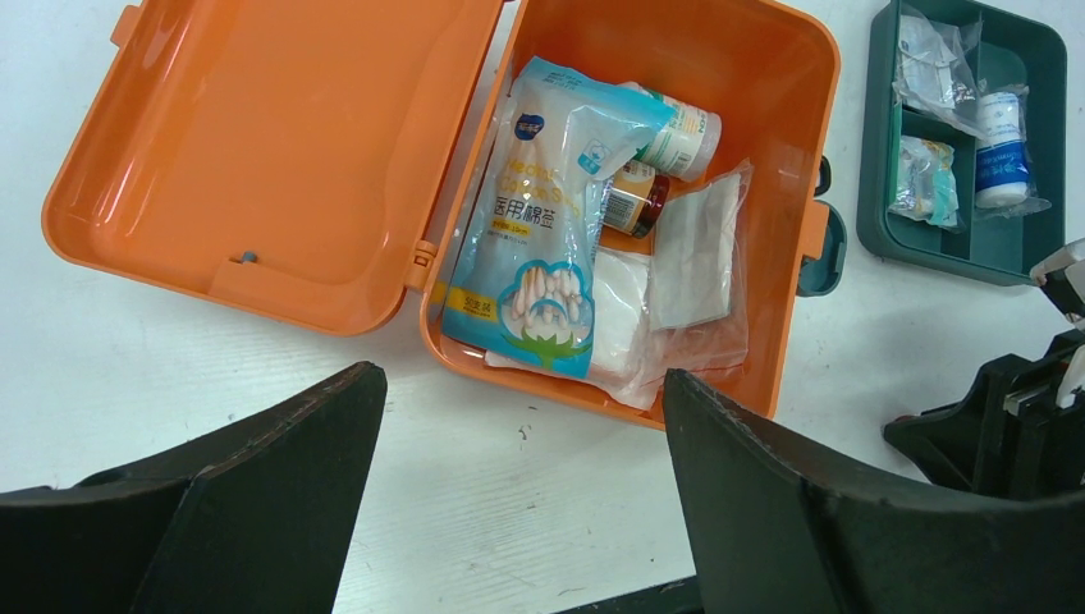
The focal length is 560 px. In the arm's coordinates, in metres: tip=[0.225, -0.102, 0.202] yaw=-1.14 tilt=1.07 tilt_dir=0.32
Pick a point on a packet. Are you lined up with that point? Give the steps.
Packet: at (577, 122)
Going straight down, the gripper lands at: (468, 394)
Offset right in the picture ~ 0.048 m
Offset up in the picture ~ 0.142 m
Picture right, in the arm's axes = (cos(yaw), sin(yaw)) = (cos(-1.14), sin(-1.14)) = (0.418, -0.909)
Picture up, in the arm's axes = (-sin(yaw), cos(yaw)) = (0.909, 0.418)
Move = offset right * picture right + offset up * picture up = 0.048 * (0.418, -0.909) + 0.142 * (0.909, 0.418) = (0.149, 0.016) m
Goal = tip + move = (0.225, -0.102) + (0.149, 0.016) = (0.374, -0.086) m
Distance to move = sqrt(0.149**2 + 0.016**2) = 0.150 m
Lined up (within 0.02 m)? 0.150 >= 0.02, so no
